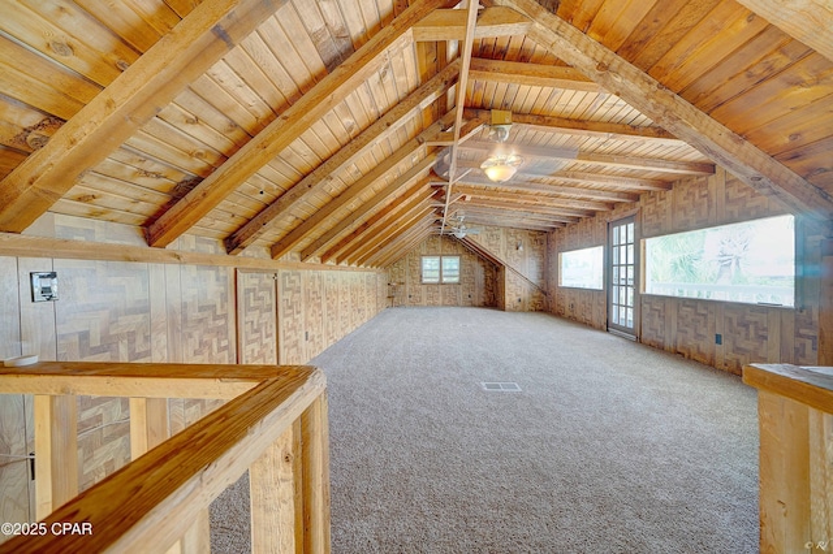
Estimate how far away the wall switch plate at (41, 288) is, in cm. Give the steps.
Edge pixels: (43, 271), (43, 302)
Real size ≈ 13.9 cm
Apparent size = 302 − 271 = 31 px
Focal length ≈ 310 px
Depth = focal length × real size ÷ apparent size = 310 × 13.9 ÷ 31 = 139.0 cm
